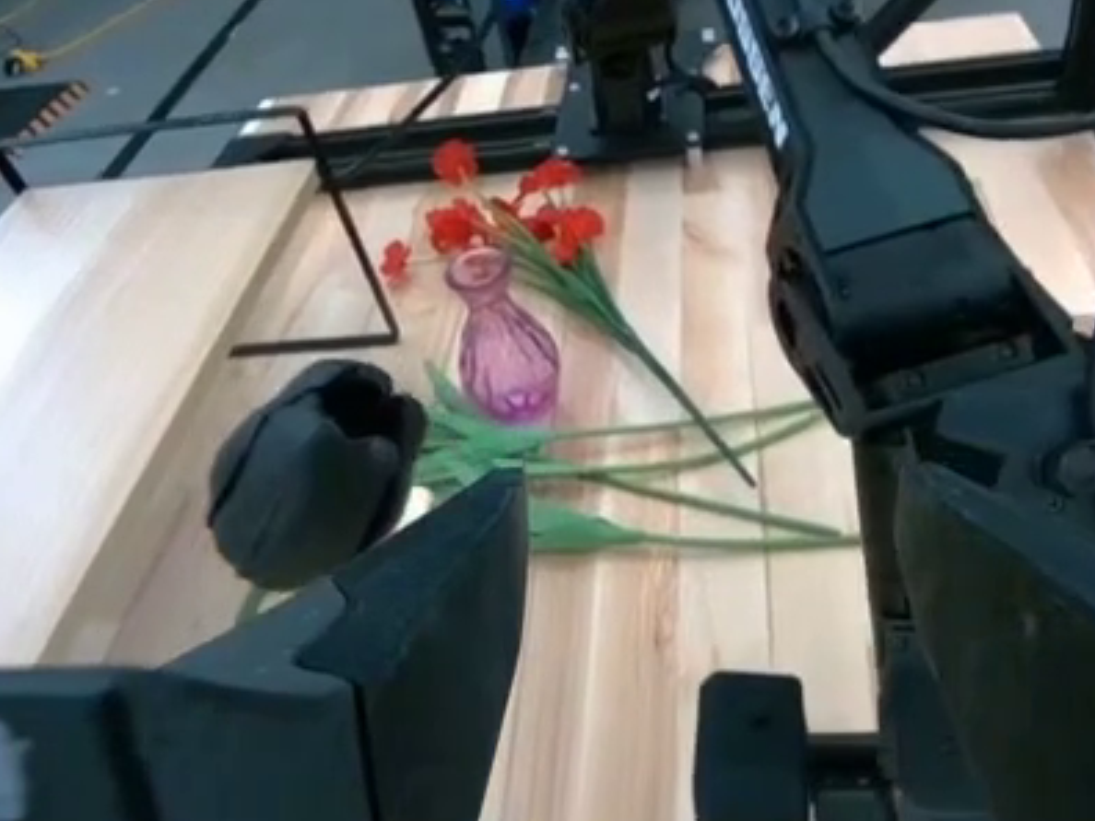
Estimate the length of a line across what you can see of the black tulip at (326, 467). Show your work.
Real span ≈ 4.2 cm
Edge pixels: (222, 557), (409, 397)
Span in the image = √((409 - 222)² + (557 - 397)²) = 246 px
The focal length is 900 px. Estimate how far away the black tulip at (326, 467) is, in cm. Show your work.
Distance from the camera = focal length · real span / span in the image = 900 · 4.2 / 246 = 15.4 cm
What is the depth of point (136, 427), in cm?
38.2
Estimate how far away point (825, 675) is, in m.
0.412
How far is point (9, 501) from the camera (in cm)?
35.9
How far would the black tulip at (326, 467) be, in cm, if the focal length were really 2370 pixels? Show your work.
Distance from the camera = focal length · real span / span in the image = 2370 · 4.2 / 246 = 40.5 cm
